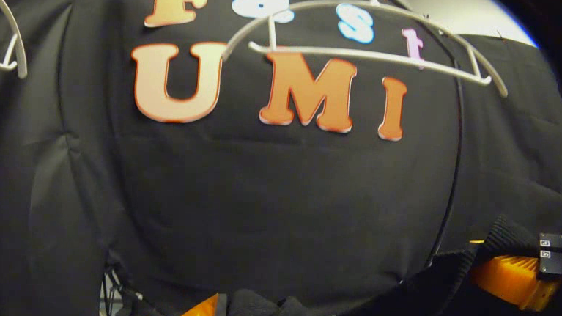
1. Could you estimate how far pixel (x=69, y=45) is from the camera?
The depth is 49.3 centimeters.
2. Which has the larger depth value, pixel (x=237, y=81) or pixel (x=305, y=234)?
The farther one is pixel (x=305, y=234).
3. Tell me if pixel (x=196, y=76) is beyond 30 centimeters from the camera. True or false?
true
